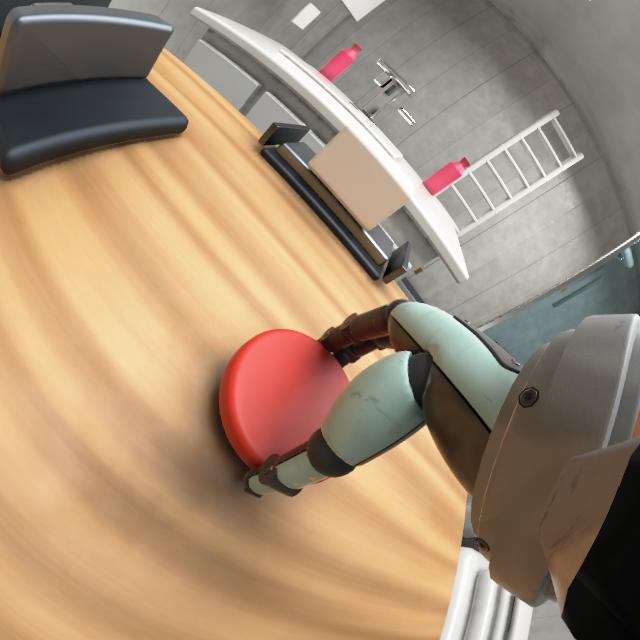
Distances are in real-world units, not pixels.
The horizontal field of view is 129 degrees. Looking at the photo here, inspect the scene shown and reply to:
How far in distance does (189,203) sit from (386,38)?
3.053 metres

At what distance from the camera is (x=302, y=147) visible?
329mm

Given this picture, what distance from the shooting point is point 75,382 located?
95 millimetres

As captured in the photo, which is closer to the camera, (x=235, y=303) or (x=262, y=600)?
(x=262, y=600)

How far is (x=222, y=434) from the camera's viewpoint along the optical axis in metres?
0.139

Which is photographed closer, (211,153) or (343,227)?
(211,153)

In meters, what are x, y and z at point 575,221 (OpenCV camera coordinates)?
(2.620, -1.010, 1.951)

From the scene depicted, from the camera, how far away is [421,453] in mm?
260

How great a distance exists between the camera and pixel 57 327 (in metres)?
0.097

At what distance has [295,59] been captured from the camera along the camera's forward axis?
0.657 metres

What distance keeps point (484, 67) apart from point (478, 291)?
2379 mm

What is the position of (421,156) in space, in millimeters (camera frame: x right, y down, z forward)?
(973, -1567, 2295)

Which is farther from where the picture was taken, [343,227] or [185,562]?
[343,227]

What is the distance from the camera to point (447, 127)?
203.9 centimetres

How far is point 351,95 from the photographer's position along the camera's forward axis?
2.155m

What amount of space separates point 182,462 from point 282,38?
2898 millimetres

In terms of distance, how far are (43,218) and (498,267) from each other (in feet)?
10.735

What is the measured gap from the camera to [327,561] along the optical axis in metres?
0.136

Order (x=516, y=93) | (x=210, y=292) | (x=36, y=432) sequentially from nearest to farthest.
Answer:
(x=36, y=432) → (x=210, y=292) → (x=516, y=93)

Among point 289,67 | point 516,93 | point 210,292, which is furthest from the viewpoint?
point 516,93

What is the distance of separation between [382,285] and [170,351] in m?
0.286

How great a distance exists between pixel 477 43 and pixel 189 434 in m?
3.256

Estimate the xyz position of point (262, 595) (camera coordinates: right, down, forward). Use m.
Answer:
(-0.031, 0.150, 0.100)
